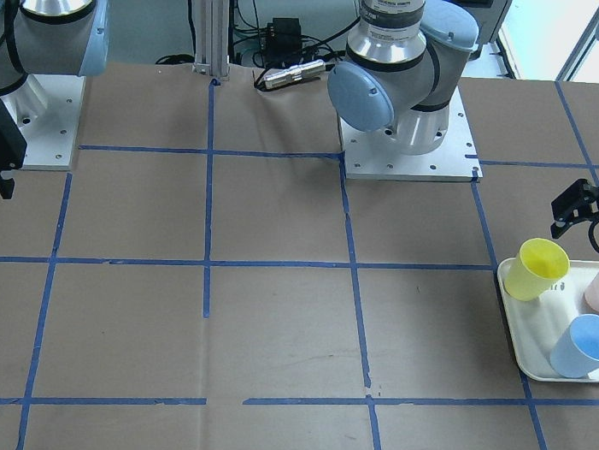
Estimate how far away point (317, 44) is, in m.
2.219
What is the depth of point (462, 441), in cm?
84.2
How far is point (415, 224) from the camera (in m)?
1.032
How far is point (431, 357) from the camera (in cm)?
90.4
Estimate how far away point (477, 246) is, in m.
1.017
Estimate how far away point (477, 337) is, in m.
0.927
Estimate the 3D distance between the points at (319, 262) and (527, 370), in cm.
36.0
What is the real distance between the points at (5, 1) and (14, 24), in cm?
4.0
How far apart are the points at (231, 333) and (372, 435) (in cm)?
25.5
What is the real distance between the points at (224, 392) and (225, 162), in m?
0.449
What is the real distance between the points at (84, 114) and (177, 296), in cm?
43.7
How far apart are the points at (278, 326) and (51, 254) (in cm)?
38.8
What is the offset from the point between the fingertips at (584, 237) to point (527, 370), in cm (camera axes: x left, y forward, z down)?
4.6, 7.2, 19.2
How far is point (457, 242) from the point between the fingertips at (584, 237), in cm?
22.4
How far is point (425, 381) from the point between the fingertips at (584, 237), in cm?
29.6
